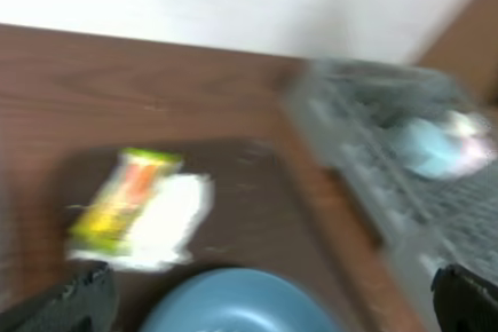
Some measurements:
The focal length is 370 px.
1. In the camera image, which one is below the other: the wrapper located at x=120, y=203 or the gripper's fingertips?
the gripper's fingertips
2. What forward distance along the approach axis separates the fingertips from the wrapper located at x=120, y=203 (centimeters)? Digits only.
23.7
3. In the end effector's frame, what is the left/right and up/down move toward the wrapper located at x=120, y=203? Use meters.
0.153 to the left and 0.135 down
